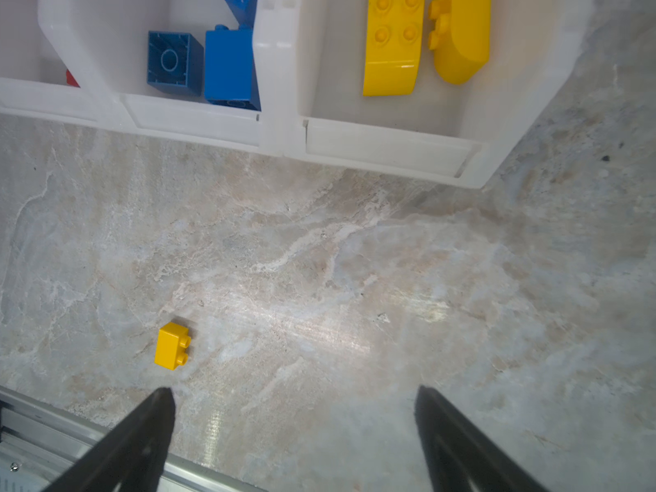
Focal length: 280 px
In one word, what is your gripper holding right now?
Nothing
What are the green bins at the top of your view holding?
The bins are white; they hold toy bricks
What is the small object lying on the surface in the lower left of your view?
A yellow toy brick
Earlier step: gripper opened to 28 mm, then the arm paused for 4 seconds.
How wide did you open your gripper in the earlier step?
28 mm
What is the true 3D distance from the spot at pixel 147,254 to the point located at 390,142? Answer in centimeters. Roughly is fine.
21
